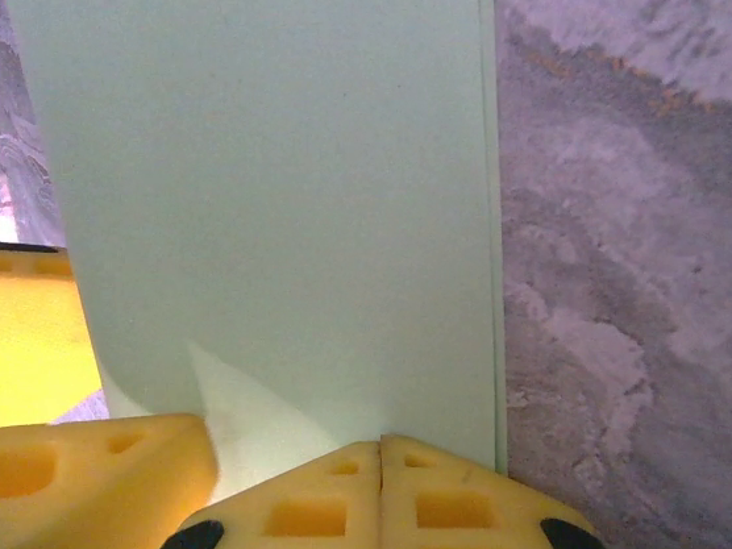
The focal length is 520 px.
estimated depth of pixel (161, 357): 4 inches
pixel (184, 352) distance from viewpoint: 4 inches
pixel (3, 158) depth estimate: 9 inches
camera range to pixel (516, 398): 3 inches
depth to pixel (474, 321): 3 inches
